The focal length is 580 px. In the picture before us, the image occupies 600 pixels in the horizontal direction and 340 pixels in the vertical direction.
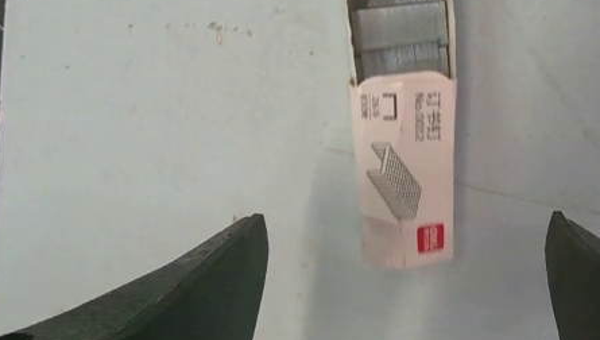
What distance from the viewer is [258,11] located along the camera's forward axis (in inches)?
6.67

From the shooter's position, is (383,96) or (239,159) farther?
(239,159)

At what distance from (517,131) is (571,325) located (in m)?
0.074

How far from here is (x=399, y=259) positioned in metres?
0.166

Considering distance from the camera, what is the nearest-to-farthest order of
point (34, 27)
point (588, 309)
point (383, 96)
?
point (588, 309)
point (383, 96)
point (34, 27)

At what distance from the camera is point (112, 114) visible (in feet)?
0.598

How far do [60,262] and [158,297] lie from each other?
114mm

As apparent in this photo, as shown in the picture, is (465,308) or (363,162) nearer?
(363,162)

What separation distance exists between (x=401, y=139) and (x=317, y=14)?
0.044 meters

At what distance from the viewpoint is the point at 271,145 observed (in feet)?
0.597

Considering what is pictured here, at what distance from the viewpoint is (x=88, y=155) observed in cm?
18.7

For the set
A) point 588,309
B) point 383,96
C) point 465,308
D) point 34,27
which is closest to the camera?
point 588,309

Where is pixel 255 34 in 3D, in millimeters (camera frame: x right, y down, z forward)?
(-12, -39, 171)

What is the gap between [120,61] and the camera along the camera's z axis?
0.581 ft

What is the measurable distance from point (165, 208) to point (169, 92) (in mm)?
37

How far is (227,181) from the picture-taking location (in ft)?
0.612

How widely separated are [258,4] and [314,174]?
0.053m

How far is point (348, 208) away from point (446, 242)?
35 mm

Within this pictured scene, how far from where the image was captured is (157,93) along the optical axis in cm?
17.9

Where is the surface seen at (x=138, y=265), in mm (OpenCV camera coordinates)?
(-50, 30, 198)

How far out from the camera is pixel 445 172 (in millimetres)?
160

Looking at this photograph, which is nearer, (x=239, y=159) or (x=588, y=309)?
(x=588, y=309)

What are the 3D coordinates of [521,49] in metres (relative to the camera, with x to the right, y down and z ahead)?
(0.067, -0.037, 0.167)
